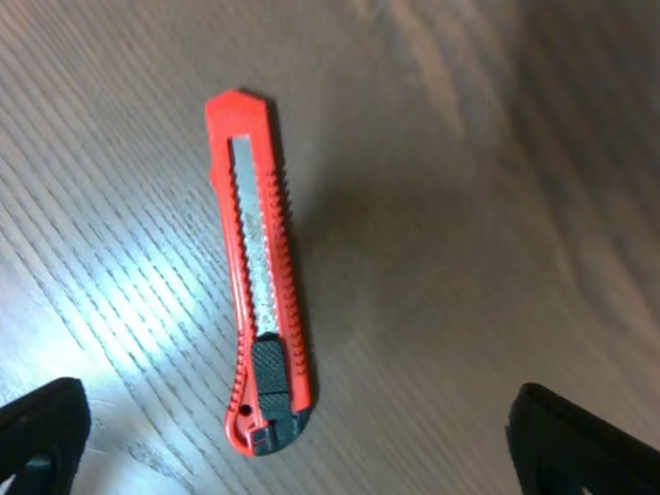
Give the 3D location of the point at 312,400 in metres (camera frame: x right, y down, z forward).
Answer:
(-0.008, 0.066, 0.192)

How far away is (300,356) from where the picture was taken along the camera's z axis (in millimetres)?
180

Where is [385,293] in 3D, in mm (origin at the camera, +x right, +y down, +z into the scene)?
(22, 19, 187)

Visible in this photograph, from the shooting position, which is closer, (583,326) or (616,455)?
(616,455)

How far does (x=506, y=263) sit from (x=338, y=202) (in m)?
0.07

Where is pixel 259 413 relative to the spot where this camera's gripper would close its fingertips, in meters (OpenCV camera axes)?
(-0.021, 0.034, 0.086)

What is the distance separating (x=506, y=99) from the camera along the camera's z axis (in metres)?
0.18

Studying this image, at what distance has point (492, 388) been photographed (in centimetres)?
19.3

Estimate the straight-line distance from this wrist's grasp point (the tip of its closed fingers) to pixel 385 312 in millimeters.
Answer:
98

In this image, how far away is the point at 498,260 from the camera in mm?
186

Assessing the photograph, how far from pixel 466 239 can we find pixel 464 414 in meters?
0.07

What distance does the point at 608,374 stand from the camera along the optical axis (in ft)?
0.64

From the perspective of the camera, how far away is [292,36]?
0.570 ft

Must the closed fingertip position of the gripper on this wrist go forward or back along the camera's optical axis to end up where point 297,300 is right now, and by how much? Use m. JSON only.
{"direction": "forward", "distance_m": 0.091}

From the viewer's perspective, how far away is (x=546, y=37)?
17.7cm

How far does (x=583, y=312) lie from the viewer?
0.623ft

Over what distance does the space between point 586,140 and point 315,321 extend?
12.9 cm

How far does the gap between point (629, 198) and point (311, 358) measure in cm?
14.3

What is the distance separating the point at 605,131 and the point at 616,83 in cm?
1.8

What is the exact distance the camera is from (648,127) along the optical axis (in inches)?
7.16

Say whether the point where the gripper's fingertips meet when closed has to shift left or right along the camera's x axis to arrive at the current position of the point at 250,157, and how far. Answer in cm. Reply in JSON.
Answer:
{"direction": "left", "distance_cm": 2.3}

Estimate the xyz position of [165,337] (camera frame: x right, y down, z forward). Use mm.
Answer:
(-71, 39, 187)

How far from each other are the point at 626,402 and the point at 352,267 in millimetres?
129

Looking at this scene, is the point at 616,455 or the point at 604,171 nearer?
the point at 616,455
